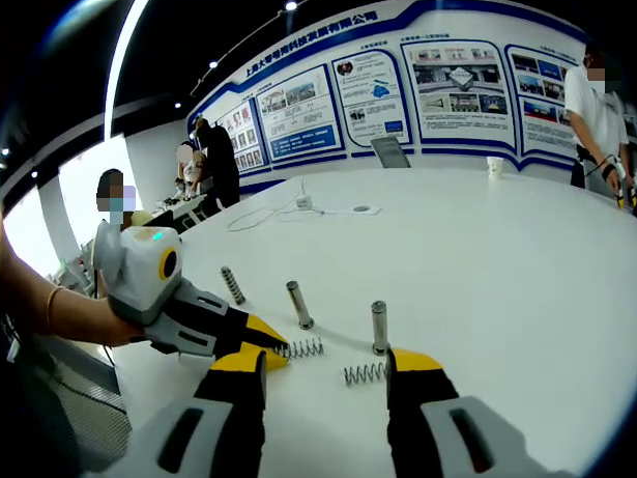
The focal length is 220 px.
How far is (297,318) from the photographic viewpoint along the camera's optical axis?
9.34 inches

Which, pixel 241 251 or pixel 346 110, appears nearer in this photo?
pixel 241 251

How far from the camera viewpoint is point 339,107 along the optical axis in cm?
204.5

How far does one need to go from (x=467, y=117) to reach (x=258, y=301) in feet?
7.031

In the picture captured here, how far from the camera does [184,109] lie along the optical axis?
3537 mm

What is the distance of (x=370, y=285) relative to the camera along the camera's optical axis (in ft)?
0.862

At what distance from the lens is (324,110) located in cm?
215.6

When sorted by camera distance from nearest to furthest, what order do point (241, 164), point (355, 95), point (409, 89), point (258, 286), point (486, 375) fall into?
1. point (486, 375)
2. point (258, 286)
3. point (409, 89)
4. point (355, 95)
5. point (241, 164)

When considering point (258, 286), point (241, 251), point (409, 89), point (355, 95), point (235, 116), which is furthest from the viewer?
point (235, 116)

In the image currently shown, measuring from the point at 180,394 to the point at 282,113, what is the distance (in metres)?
2.942

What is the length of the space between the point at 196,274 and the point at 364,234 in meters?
0.350

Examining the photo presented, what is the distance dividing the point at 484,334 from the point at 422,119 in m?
2.099

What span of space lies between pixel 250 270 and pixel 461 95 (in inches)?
84.31

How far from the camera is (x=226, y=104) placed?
2.861 m

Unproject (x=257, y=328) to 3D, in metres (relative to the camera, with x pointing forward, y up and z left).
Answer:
(0.192, -0.085, 0.060)

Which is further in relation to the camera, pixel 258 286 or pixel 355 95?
pixel 355 95

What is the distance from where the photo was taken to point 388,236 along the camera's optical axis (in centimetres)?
36.9

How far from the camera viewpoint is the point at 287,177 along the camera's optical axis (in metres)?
2.964

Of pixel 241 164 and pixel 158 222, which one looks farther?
pixel 241 164

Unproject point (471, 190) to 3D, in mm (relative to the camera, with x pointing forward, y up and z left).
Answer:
(517, 151, -451)

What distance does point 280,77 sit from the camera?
218.3 cm

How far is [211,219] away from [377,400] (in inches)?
34.74

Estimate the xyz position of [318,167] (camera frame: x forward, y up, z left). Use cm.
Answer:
(259.8, 88.7, 0.4)
